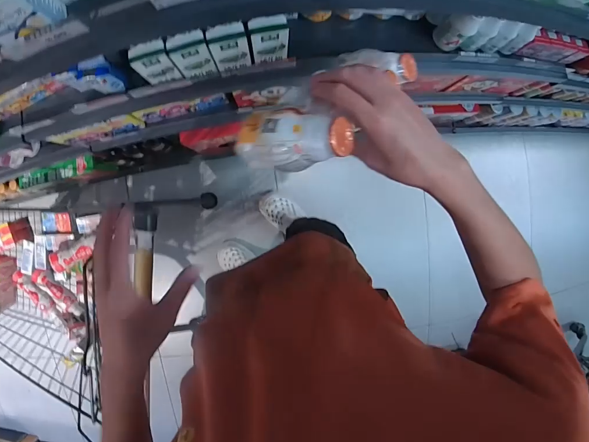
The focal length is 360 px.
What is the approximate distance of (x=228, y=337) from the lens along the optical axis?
1.248ft

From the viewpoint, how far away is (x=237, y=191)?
4.474 feet

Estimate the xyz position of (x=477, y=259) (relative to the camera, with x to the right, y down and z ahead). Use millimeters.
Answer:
(203, 37, 357)

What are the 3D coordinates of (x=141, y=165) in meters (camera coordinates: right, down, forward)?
(-0.550, -0.212, 1.225)

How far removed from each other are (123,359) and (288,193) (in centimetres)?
110.9

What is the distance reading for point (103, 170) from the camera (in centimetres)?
112.6

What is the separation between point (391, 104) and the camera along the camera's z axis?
294 mm

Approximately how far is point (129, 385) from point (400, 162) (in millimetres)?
344

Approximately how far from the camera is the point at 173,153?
49.43 inches

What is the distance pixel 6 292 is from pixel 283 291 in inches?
39.73

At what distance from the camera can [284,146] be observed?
1.002 feet

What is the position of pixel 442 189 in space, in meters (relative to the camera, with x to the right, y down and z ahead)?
(0.141, -0.031, 0.320)

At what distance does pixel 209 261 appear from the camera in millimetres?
1406

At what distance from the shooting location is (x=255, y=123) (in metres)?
0.316

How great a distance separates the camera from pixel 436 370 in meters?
0.254
